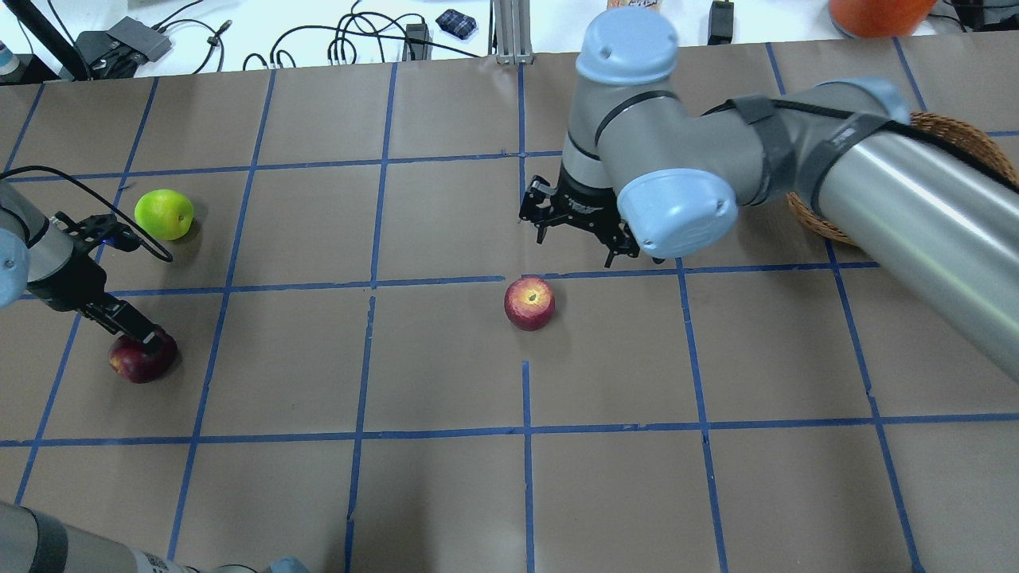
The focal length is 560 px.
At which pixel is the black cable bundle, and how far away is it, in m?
(376, 26), 1.219 m
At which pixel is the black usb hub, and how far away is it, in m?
(118, 52), 1.229 m
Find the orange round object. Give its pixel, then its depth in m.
(878, 19), 1.093 m
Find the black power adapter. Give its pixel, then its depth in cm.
(411, 51), 116.0 cm
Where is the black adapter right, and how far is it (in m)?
(720, 31), 1.152 m
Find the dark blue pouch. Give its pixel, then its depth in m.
(462, 26), 1.204 m
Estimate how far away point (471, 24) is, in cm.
120.7
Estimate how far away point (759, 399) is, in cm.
78.2
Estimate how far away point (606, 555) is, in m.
0.71
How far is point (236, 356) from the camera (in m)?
0.86
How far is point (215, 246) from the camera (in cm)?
94.2
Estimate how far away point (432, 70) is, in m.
1.08
